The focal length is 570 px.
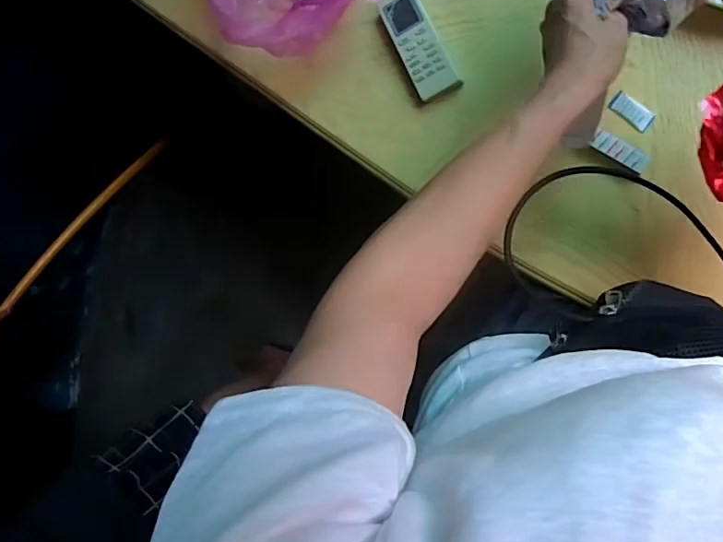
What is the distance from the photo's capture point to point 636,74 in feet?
1.527

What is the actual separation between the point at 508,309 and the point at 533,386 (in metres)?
0.207

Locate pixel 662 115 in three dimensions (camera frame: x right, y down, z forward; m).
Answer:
(0.272, -0.148, 0.458)

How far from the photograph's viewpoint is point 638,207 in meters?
0.483

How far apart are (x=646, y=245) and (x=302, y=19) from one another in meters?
0.410

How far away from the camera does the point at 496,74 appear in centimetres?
52.5

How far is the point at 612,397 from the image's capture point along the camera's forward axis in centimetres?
22.4

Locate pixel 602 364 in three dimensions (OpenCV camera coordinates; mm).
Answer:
(146, 59, 324)

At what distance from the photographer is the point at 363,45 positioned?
58.4 centimetres

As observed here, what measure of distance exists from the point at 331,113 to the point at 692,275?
413mm

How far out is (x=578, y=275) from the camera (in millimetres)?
520

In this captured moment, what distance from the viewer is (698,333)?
327mm

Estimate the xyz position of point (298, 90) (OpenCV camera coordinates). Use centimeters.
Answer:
(-8.1, -20.4, 63.5)

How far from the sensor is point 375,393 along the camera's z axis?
1.032 ft

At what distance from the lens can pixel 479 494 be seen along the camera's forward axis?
183 millimetres
